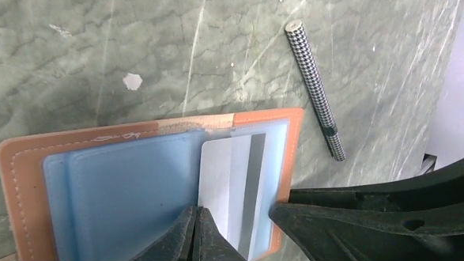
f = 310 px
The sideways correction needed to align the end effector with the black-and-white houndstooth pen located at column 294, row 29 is 4 cm to the right.
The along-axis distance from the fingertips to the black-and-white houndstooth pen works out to 9 cm.
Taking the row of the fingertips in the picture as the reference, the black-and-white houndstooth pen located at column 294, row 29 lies above it.
